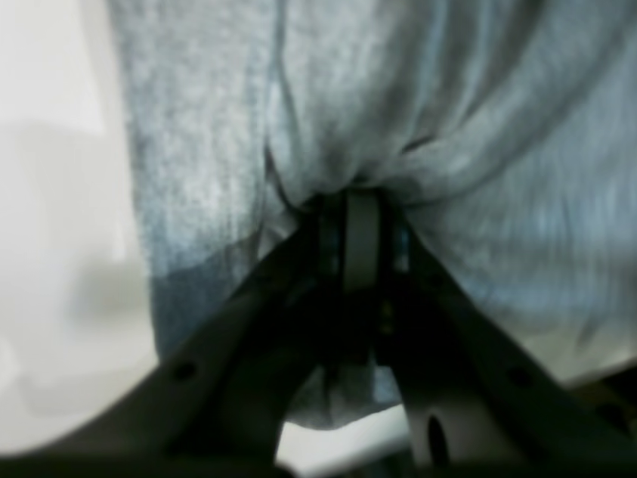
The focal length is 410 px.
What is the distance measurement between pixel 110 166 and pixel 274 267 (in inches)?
2.20

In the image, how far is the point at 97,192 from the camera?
0.117 metres

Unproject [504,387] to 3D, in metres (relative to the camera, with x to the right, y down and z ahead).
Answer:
(0.028, 0.022, 0.058)

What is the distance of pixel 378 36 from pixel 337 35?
0.037ft

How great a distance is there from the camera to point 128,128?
0.111 meters

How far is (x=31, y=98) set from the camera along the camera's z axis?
105mm

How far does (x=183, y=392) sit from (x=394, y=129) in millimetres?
86

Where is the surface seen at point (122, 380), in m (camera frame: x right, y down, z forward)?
(-0.064, 0.047, 0.144)

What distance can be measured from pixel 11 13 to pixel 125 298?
0.251 feet

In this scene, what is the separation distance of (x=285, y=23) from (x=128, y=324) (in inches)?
3.93

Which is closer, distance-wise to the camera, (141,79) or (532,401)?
(532,401)

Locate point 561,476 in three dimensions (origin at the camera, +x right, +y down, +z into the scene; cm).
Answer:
(2.4, 2.4, 3.8)

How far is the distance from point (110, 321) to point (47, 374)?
0.027 metres

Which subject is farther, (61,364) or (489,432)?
(61,364)

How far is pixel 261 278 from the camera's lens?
0.294 feet

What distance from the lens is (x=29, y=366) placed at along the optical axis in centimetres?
13.4

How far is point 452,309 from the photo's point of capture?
0.076 m

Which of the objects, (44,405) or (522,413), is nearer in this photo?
(522,413)

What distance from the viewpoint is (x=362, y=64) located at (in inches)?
4.31

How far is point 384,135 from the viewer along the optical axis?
0.373 feet

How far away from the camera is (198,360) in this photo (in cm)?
6.8
